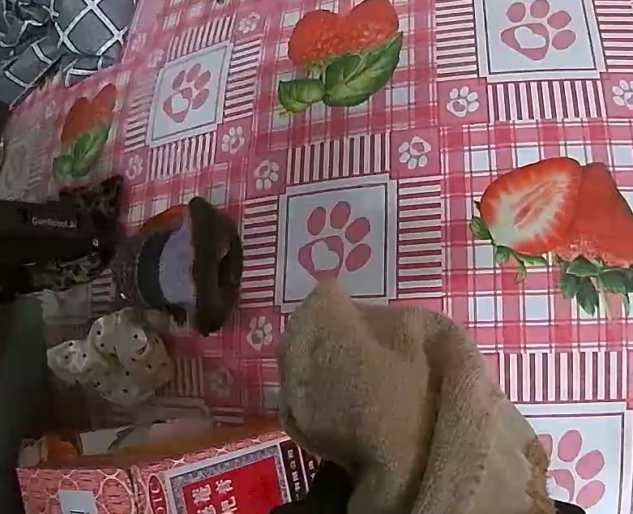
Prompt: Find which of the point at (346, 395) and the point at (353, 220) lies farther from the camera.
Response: The point at (353, 220).

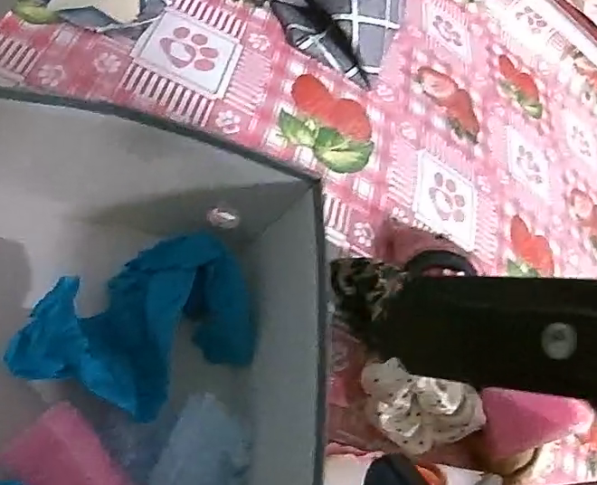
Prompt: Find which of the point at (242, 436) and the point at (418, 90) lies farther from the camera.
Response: The point at (418, 90).

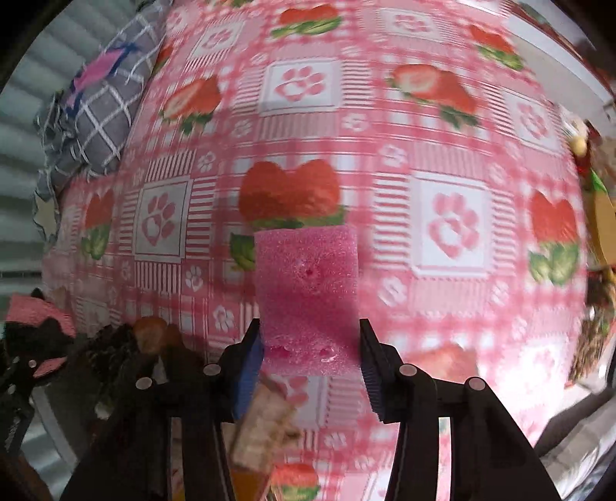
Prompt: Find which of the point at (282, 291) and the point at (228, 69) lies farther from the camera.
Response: The point at (228, 69).

